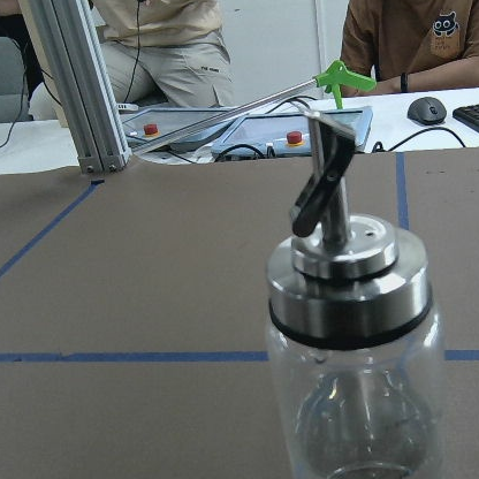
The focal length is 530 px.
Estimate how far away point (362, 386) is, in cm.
15.8
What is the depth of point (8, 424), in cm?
35.0
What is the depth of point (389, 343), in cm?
15.3
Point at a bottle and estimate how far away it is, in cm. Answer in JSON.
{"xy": [352, 333], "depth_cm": 15.0}
